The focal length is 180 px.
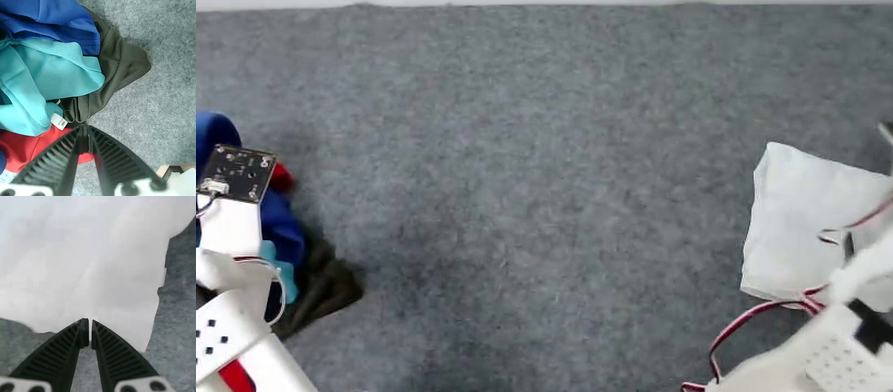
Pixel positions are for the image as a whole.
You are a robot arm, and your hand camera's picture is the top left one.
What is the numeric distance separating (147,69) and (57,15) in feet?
0.36

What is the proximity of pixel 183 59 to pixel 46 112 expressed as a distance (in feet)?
0.55

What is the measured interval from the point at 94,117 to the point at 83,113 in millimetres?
32

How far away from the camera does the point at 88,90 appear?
188mm

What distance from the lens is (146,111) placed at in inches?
9.09

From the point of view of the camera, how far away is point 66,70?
0.535ft

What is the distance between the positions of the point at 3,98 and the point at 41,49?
0.167 feet

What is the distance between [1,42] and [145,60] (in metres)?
0.14

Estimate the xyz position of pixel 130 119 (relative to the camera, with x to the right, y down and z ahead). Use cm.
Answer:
(4.2, 2.8, 23.7)

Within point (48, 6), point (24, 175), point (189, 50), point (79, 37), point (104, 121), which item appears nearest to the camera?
point (24, 175)

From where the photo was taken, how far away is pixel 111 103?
0.24 m

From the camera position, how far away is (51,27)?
0.552 ft

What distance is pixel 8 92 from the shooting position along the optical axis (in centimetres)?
13.5

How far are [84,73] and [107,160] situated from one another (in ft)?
0.32

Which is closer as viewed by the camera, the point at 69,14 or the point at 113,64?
the point at 69,14

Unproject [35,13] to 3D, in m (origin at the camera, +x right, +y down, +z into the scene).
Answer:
(-0.052, -0.069, 0.152)

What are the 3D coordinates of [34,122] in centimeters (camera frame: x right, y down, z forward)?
(-4.5, 1.7, 13.1)

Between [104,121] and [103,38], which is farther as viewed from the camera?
[104,121]

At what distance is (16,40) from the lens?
0.513 feet

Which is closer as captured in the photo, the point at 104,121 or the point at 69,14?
the point at 69,14

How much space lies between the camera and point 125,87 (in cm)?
23.2

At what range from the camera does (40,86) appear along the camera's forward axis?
156 mm

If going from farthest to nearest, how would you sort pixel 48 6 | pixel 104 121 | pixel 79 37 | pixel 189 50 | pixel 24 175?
pixel 104 121 → pixel 189 50 → pixel 79 37 → pixel 48 6 → pixel 24 175
